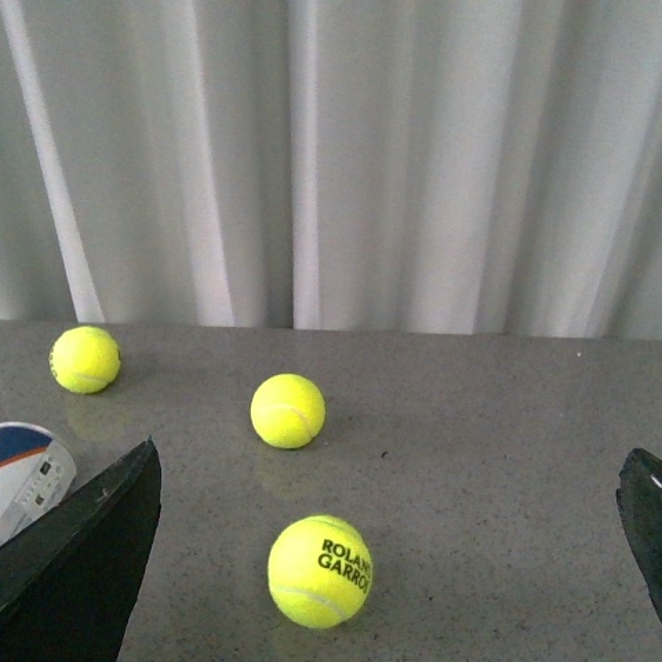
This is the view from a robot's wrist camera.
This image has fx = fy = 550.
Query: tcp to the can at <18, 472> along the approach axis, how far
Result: Approximately 21.3 centimetres.
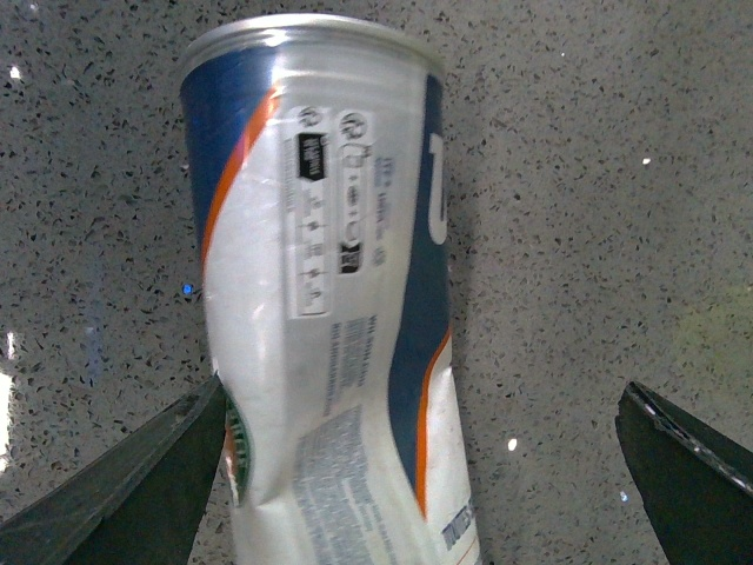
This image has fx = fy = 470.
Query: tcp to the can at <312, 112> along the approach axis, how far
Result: Approximately 2.4 centimetres.
